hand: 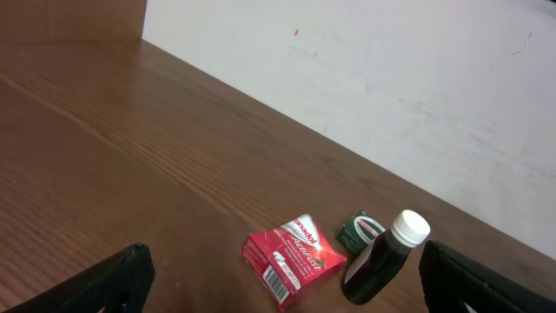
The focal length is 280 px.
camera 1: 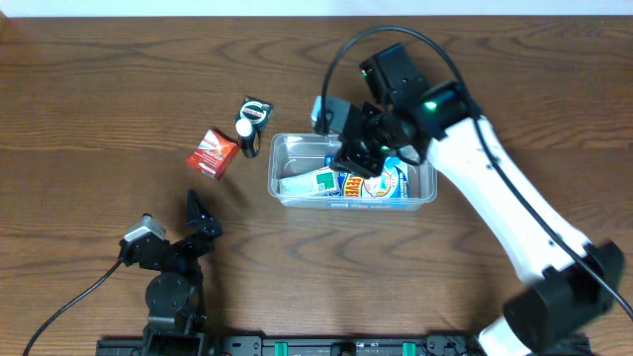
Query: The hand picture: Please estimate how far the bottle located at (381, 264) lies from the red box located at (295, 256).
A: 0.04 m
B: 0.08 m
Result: B
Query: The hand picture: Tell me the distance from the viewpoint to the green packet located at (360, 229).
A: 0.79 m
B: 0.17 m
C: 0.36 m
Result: C
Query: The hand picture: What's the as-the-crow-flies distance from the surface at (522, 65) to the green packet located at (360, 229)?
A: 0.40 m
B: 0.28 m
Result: A
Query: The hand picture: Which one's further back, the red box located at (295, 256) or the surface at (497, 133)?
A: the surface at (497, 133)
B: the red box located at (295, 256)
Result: A
